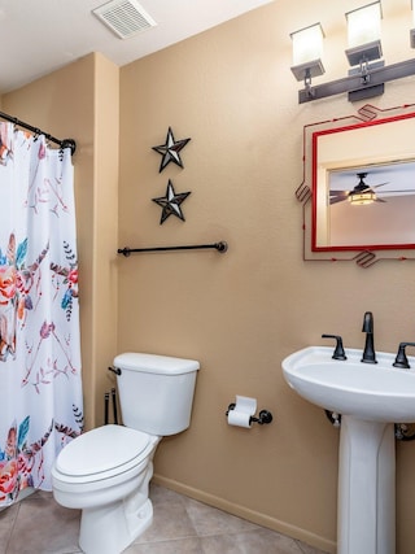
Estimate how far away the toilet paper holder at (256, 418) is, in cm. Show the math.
Endpoints: (225, 413), (272, 422)
Actual size ≈ 22.2 cm
Size in the image = √((272 − 225)² + (422 − 413)²) = 48 px
Focal length ≈ 350 px
Distance from the camera = focal length × actual size / size in the image = 350 × 22.2 / 48 = 161.9 cm
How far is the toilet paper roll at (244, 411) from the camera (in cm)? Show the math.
Endpoints: (245, 396), (239, 427)
Actual size ≈ 15.0 cm
Size in the image = √((245 − 239)² + (427 − 396)²) = 32 px
Distance from the camera = focal length × actual size / size in the image = 350 × 15.0 / 32 = 164.1 cm
